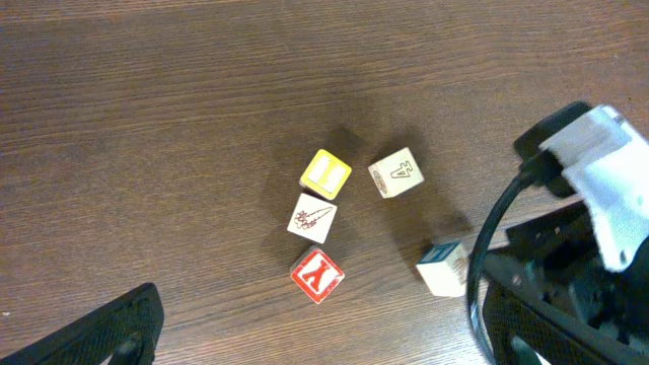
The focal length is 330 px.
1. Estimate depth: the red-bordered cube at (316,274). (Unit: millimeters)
Measured from the camera, the red-bordered cube at (316,274) is 245 mm away.
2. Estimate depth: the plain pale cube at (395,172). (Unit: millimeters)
Measured from the camera, the plain pale cube at (395,172) is 260 mm away.
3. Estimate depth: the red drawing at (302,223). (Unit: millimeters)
Measured from the camera, the red drawing at (302,223) is 248 mm away.
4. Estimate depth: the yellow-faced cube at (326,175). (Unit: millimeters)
Measured from the camera, the yellow-faced cube at (326,175) is 253 mm away.
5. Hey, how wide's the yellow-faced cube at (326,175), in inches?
For the yellow-faced cube at (326,175), the width is 1 in.
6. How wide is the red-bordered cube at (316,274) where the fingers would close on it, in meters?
Side to side, the width of the red-bordered cube at (316,274) is about 0.03 m.
